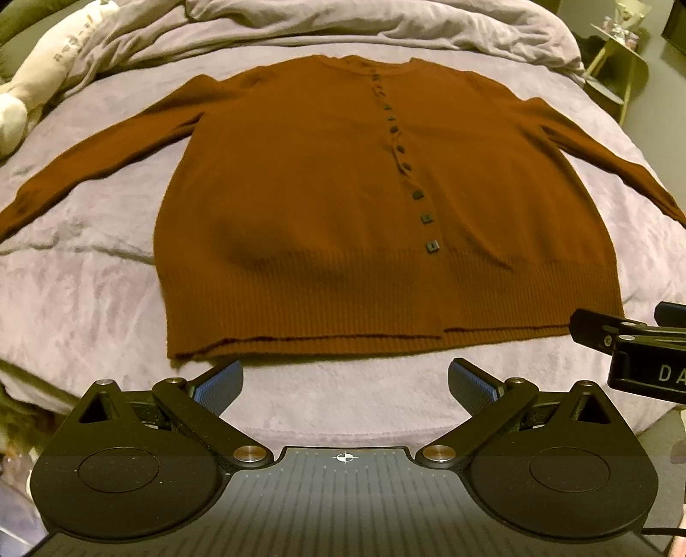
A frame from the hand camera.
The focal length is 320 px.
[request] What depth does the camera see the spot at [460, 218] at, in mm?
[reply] The spot at [460, 218] sits about 264 millimeters away.
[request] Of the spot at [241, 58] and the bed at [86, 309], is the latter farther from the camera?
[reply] nope
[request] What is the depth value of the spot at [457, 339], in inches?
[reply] Its depth is about 9.0 inches.
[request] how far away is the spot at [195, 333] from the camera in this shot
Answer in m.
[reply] 0.191 meters from the camera.
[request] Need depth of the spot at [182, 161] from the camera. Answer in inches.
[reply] Close to 11.4 inches.
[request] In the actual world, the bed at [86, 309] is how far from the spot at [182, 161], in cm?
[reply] My estimate is 18.0 centimeters.
